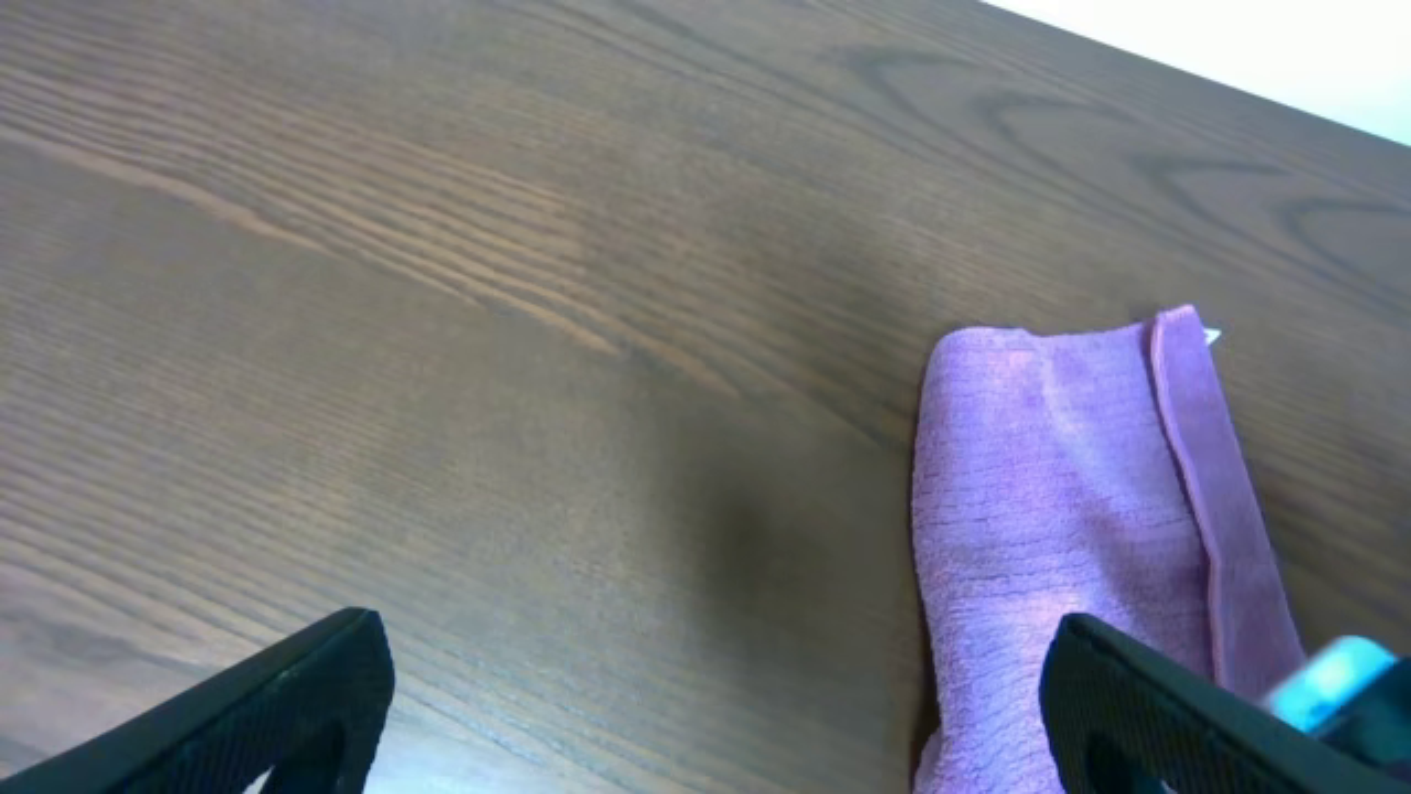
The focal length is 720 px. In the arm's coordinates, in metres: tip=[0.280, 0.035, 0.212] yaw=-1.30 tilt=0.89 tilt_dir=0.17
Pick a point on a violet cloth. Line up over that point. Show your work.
Violet cloth: at (1085, 510)
Going straight down, the gripper lands at: (634, 697)
Offset right in the image ≈ 0.218 m
Offset up in the image ≈ 0.089 m
Image right, in the arm's axes = (cos(yaw), sin(yaw)) = (cos(-1.30), sin(-1.30)) = (0.267, -0.964)
Image up, in the arm's axes = (-sin(yaw), cos(yaw)) = (0.964, 0.267)
Move = offset right * image right + offset up * image up = 0.218 * (0.267, -0.964) + 0.089 * (0.964, 0.267) = (0.144, -0.186) m
Target = tip + move = (0.280, 0.035) + (0.144, -0.186) = (0.424, -0.151) m
Length of the move = sqrt(0.144^2 + (-0.186)^2) = 0.235 m
Lined up already (within 0.02 m)? 0.235 >= 0.02, so no
